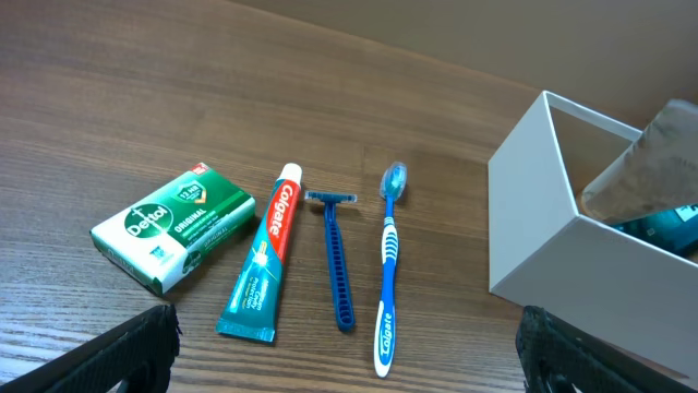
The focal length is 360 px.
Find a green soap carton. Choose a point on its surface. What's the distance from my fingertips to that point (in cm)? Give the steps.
Where the fingertips would meet: at (346, 322), depth ≈ 9.5 cm
Green soap carton: at (156, 239), depth ≈ 21.3 cm
Forward = object depth − fingertip depth = 21.3 − 9.5 = 11.8 cm
Right of the fingertips ≈ -11.6 cm
Down from the fingertips ≈ -0.8 cm
Total distance = √(forward² + right² + down²) = √(11.8² + (-11.6)² + (-0.8)²) = 16.6 cm
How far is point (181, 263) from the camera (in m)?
0.215
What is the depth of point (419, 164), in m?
0.387
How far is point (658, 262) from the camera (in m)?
0.225
